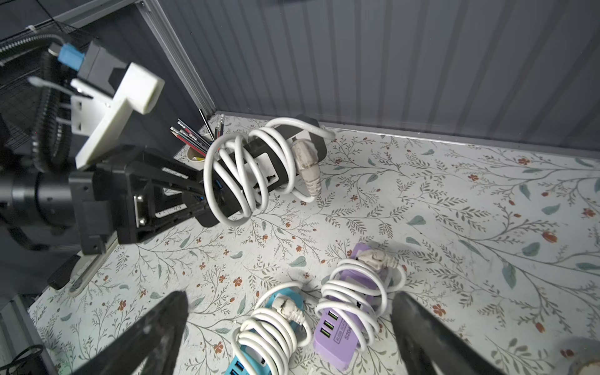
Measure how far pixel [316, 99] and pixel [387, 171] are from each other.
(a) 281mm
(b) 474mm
a
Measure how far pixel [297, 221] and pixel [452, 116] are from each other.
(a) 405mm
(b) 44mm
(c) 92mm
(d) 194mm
a
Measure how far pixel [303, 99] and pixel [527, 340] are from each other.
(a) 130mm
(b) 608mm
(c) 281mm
b
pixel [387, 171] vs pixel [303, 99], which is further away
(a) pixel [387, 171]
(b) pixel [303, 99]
b
